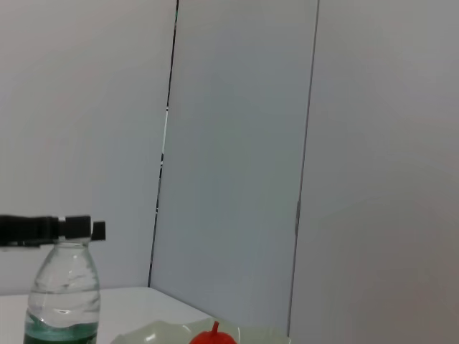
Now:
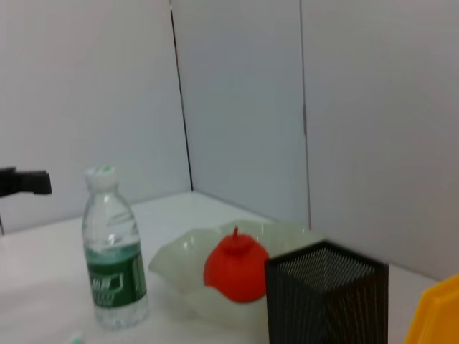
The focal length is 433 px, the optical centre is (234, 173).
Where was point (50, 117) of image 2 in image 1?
[13, 176]
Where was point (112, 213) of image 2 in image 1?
[74, 275]
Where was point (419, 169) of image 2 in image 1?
[429, 284]
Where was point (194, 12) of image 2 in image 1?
[192, 101]
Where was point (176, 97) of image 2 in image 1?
[153, 181]
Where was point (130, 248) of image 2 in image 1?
[85, 327]
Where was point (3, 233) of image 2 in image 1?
out of view
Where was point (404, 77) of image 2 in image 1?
[416, 182]
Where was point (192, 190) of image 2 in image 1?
[148, 287]
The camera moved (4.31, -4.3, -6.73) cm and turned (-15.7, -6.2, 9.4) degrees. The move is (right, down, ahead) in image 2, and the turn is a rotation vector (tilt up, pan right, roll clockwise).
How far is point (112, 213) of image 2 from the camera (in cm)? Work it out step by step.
Match in image 1: (74, 275)
Lens distortion: small
Without the rotation = (74, 275) rotated by (15.7, 6.2, -9.4) degrees = (138, 173)
Shift in y = 173 - 213 = -40 px
Pixels from centre = 173 - 173 = 0 px
Depth = (focal length * move down - pixels from centre * move ahead) / shift = (433 * (-4.3) - 0 * (-6.73)) / (-40) = (-1861.9 - 0) / (-40) = -1861.9 / (-40) = 46.5 cm
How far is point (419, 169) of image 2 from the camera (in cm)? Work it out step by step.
Match in image 1: (429, 284)
Lens distortion: small
Without the rotation = (429, 284) rotated by (15.7, 6.2, -9.4) degrees = (490, 128)
Shift in x = 490 - 419 = 71 px
Pixels from centre = 490 - 234 = 256 px
Depth = (focal length * move right - pixels from centre * move ahead) / shift = (433 * 4.31 - 256 * (-6.73)) / 71 = (1866.23 - (-1722.88)) / 71 = 3589.11 / 71 = 50.6 cm
